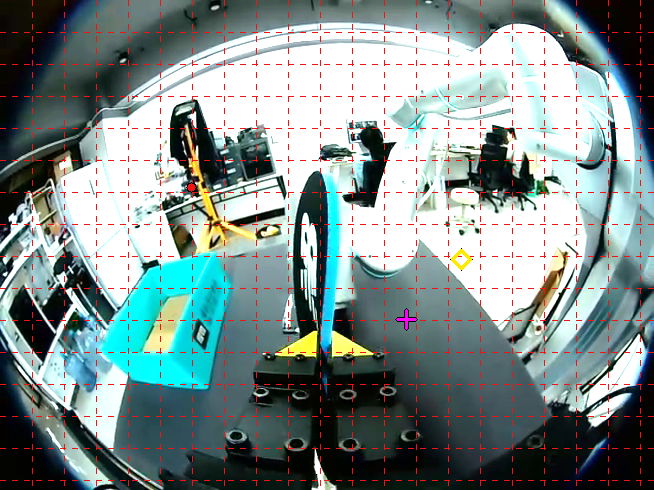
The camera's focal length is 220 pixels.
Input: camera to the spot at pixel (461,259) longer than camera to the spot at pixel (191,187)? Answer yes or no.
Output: No.
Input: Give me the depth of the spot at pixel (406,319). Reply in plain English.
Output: Approximately 0.45 m.
